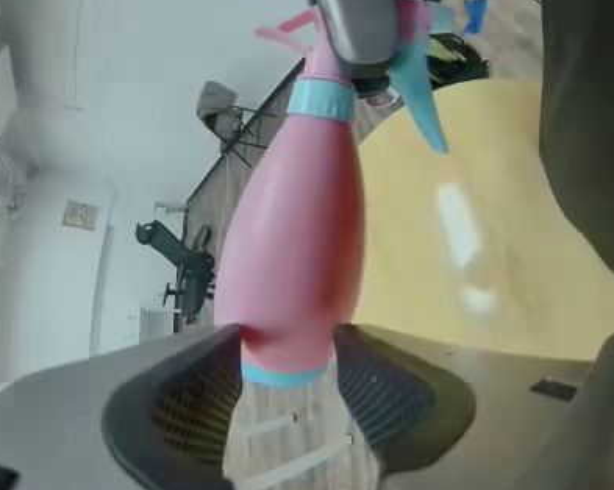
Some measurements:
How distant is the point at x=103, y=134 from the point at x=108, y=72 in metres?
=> About 1.22 metres
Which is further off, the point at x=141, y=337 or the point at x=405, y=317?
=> The point at x=141, y=337
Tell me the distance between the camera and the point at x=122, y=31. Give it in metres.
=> About 1.41 metres
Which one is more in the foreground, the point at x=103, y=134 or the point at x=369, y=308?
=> The point at x=369, y=308
